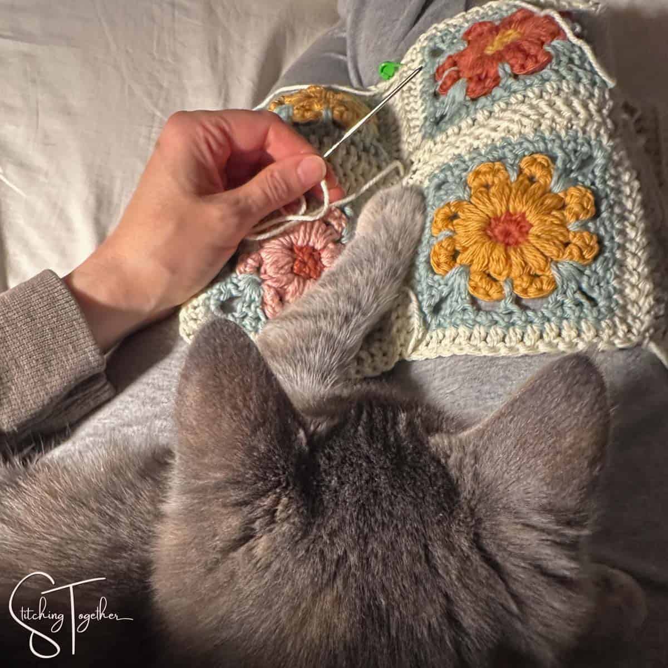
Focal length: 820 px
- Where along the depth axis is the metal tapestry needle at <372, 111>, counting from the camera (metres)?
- The camera is 0.300 m from the metal tapestry needle at <372, 111>.
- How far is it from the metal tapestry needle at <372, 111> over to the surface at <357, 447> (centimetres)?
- ~13.2 cm
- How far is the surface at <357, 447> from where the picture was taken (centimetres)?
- Looks like 23.3 cm.
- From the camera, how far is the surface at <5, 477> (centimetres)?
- Approximately 29.1 cm.
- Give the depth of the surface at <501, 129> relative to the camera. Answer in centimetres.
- It's roughly 27.1 cm from the lens.
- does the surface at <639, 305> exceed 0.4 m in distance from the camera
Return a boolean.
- False
